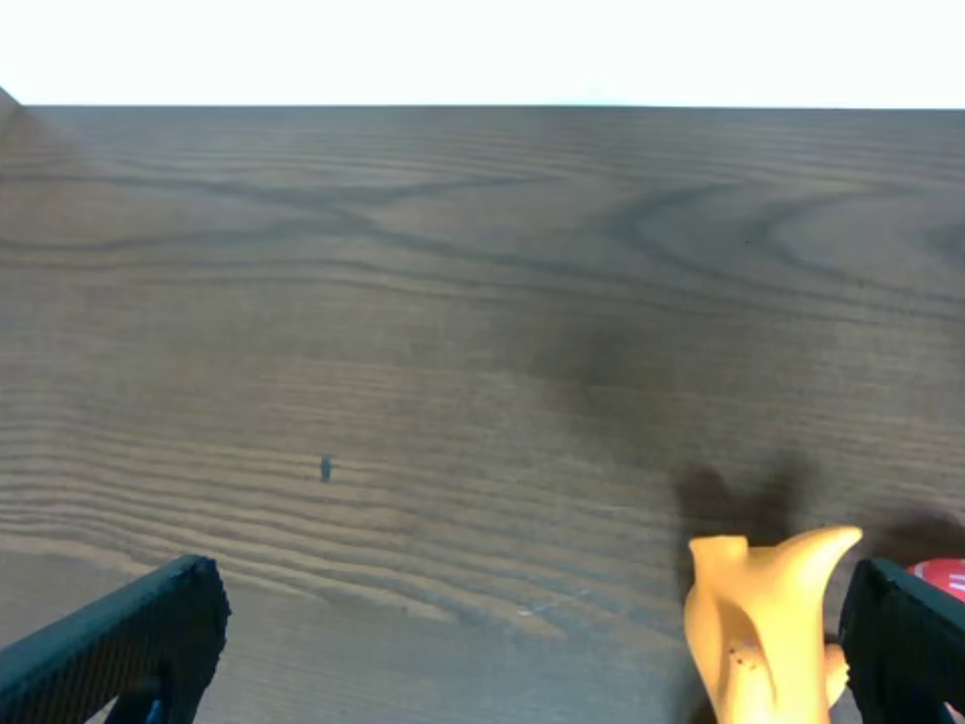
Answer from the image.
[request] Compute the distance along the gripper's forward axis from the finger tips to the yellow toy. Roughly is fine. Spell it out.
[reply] Four inches.
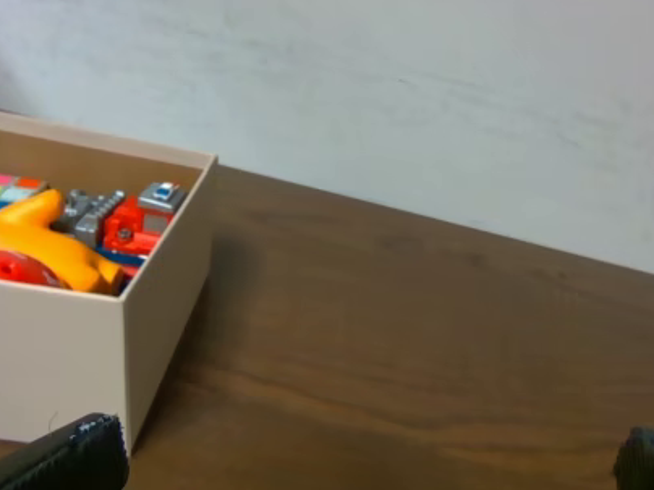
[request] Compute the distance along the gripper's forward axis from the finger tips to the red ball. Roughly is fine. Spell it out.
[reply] Six inches.
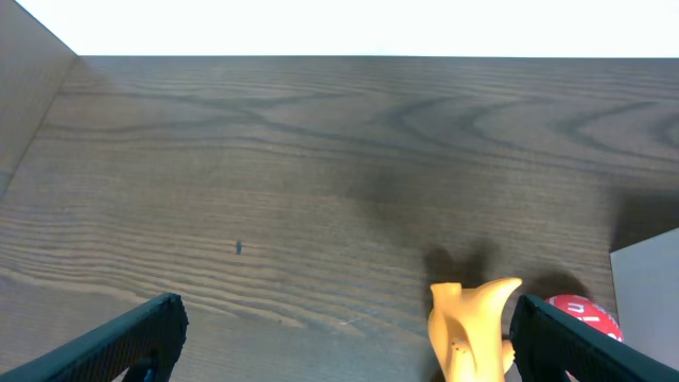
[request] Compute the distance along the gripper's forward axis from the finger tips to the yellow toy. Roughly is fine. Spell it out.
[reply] Four inches.
